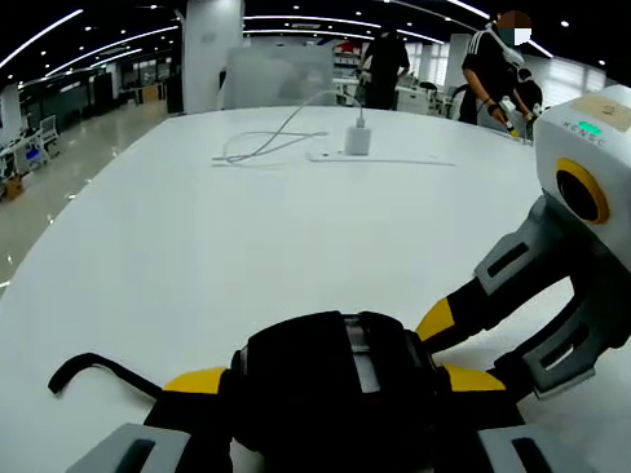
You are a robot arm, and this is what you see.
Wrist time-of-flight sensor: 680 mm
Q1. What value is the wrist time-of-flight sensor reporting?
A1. The wrist time-of-flight sensor reports 680 mm.

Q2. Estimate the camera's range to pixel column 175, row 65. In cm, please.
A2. Roughly 377.1 cm.

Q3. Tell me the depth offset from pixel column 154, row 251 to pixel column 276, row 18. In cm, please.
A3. Roughly 439.0 cm.

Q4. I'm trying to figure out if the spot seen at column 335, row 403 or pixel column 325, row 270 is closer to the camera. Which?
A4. The spot seen at column 335, row 403.

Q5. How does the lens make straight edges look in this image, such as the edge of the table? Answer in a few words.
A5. Curved, like a wide-angle lens

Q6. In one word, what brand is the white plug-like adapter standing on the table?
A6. Unknown

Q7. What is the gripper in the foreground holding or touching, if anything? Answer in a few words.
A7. A bulky black object

